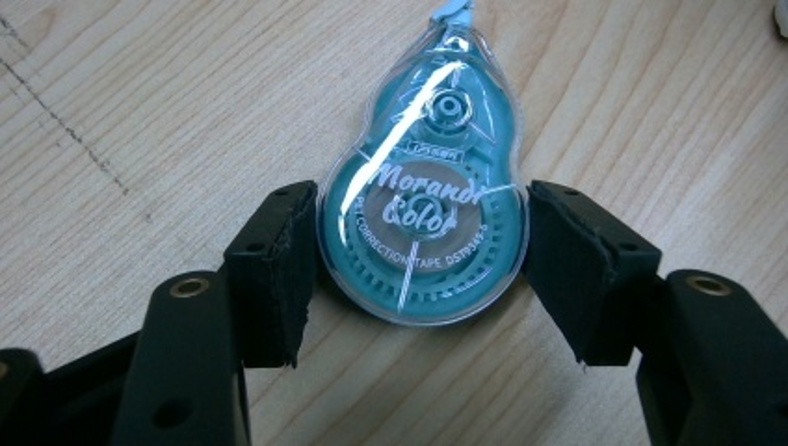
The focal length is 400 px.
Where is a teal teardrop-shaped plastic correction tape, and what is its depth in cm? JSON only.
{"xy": [422, 222], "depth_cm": 8.5}
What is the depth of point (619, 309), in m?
0.07
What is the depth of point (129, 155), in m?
0.11
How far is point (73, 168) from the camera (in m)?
0.11
